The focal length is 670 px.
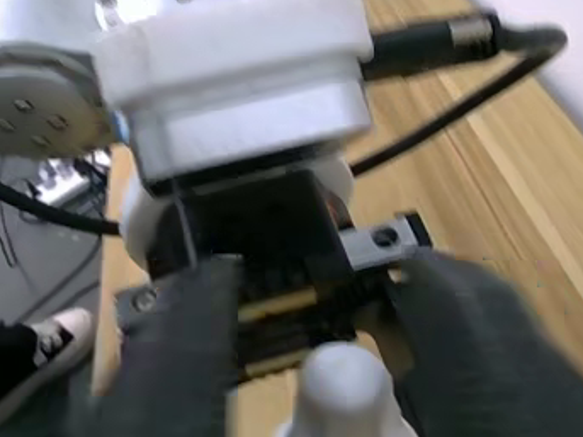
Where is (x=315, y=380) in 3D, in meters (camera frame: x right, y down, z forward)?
(0.003, 0.023, 0.095)

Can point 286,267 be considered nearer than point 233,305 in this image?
No

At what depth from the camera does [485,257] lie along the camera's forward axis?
332 mm

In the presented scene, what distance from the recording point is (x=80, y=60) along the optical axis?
19.8cm

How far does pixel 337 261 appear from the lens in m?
0.132

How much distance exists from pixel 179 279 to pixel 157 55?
0.047 m

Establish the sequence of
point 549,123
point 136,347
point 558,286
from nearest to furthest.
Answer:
point 136,347 < point 558,286 < point 549,123

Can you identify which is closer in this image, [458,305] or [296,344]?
[458,305]

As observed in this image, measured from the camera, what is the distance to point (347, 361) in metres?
0.096

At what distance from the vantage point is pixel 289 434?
0.103 m

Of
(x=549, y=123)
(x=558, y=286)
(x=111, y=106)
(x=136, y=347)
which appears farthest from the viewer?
(x=549, y=123)

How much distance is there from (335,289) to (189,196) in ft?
0.112

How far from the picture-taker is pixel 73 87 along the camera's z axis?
20.0cm

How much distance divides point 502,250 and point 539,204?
0.038m

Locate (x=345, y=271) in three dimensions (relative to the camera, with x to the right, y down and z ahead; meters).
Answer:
(0.011, 0.011, 0.131)

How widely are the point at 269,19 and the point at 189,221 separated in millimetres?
42

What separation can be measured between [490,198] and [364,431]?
28.4 cm

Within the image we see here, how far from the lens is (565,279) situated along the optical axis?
1.028 ft

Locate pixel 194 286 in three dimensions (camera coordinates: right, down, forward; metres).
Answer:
(-0.013, 0.009, 0.086)

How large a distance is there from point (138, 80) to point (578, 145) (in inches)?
12.64

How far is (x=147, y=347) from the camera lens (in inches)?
2.94

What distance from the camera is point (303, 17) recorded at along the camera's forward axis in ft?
0.388

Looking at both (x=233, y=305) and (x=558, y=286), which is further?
(x=558, y=286)
